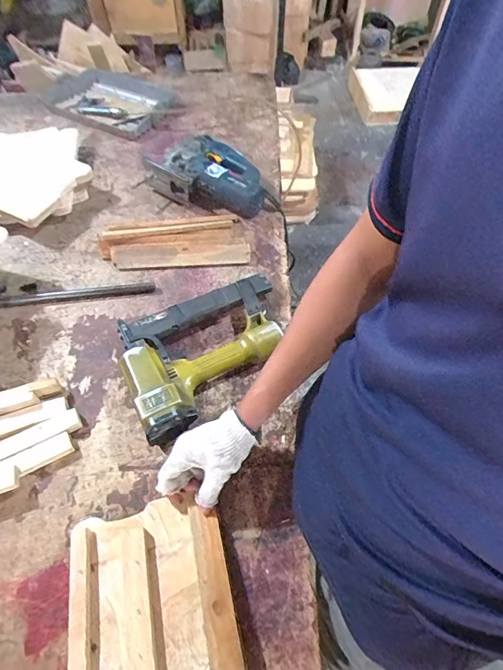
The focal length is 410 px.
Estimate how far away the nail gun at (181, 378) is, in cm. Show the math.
Opposite edges: (128, 387), (282, 334)
Physical size ≈ 26.4 cm
Size in pixels = √((282 - 128)² + (387 - 334)²) = 163 px
Distance = focal length × physical size / size in pixels = 410 × 26.4 / 163 = 66.4 cm
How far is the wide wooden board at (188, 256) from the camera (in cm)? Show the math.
Opposite edges: (110, 257), (251, 256)
Physical size ≈ 27.5 cm
Size in pixels = √((251 - 110)² + (257 - 256)²) = 141 px
Distance = focal length × physical size / size in pixels = 410 × 27.5 / 141 = 80.0 cm
